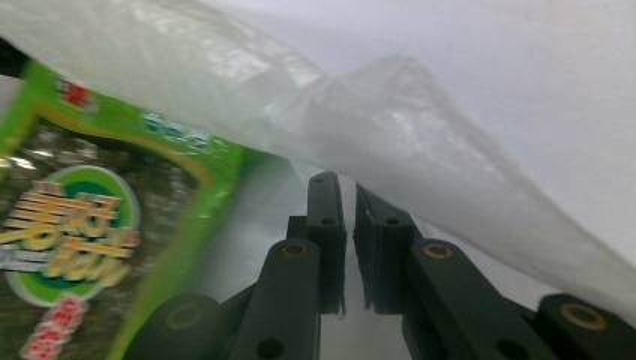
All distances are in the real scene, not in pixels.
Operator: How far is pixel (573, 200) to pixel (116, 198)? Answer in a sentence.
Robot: The distance separating pixel (573, 200) and pixel (116, 198) is roughly 17.3 centimeters.
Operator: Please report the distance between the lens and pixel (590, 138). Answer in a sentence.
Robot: The depth of pixel (590, 138) is 12.6 centimeters.
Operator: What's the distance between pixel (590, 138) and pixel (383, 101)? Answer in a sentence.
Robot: distance from pixel (590, 138) to pixel (383, 101) is roughly 8.2 centimeters
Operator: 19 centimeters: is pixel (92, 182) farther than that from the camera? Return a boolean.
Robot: false
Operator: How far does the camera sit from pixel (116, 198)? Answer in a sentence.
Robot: Looking through the camera, pixel (116, 198) is about 12.4 centimeters away.
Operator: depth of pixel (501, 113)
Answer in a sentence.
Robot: The depth of pixel (501, 113) is 13.3 centimeters.
